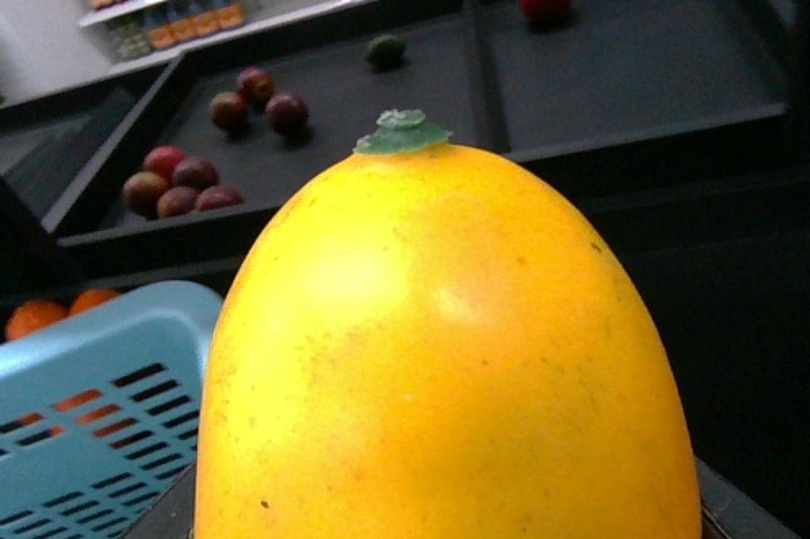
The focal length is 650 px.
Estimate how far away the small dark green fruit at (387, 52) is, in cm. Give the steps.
Physical size ≈ 8.4 cm
Opposite edges: (365, 58), (406, 48)
Apparent size = sqrt((406 - 365)^2 + (58 - 48)^2) = 42 px
Distance from the camera = focal length * physical size / apparent size = 650 * 8.4 / 42 = 130.0 cm
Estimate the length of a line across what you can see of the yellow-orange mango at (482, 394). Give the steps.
Physical size ≈ 5.3 cm
Opposite edges: (202, 394), (677, 394)
Apparent size = 677 - 202 = 475 px
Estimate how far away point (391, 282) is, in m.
0.07
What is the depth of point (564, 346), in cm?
6.4
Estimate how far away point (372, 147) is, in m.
0.08
